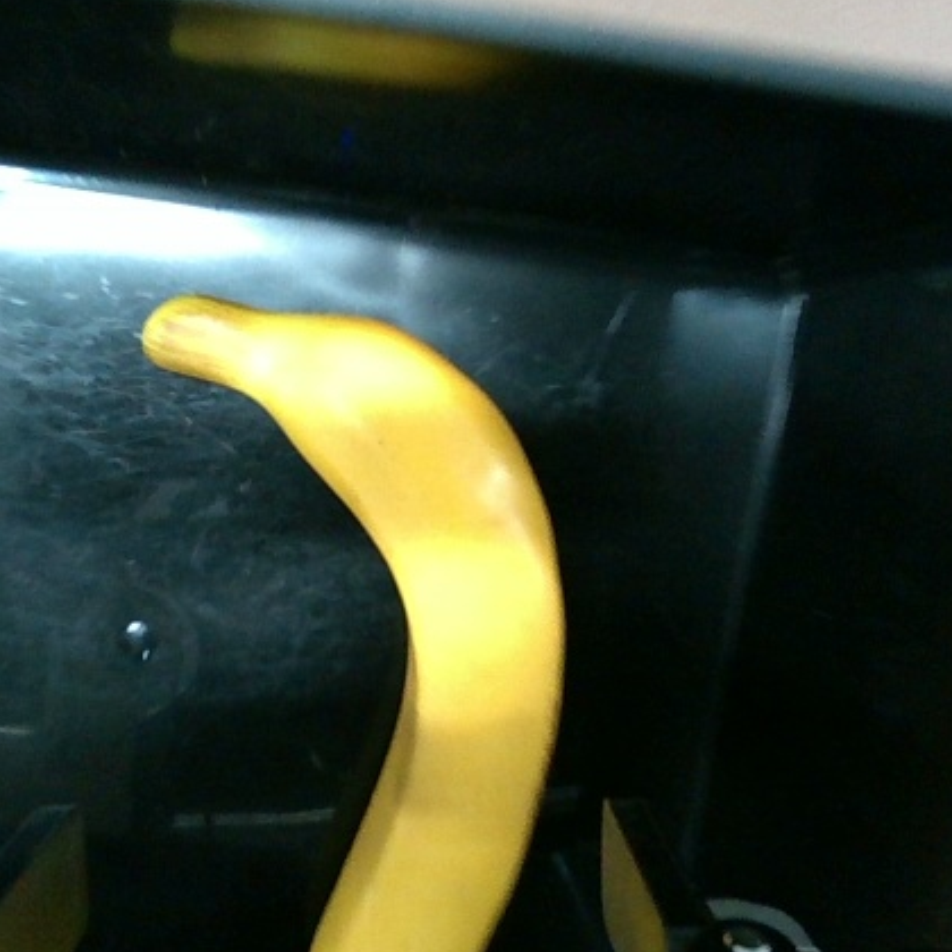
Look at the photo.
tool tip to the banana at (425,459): 7 centimeters
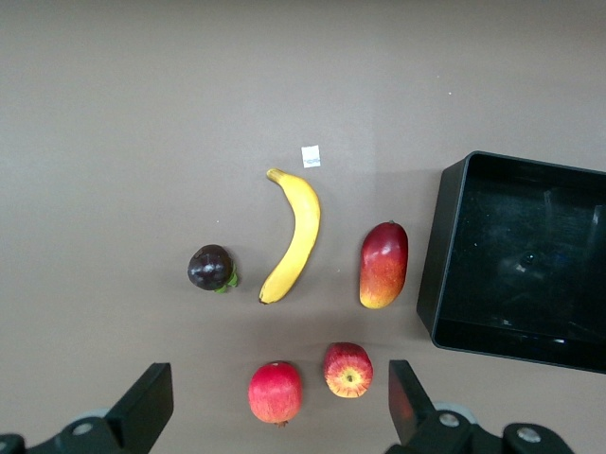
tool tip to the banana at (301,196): 35 centimeters
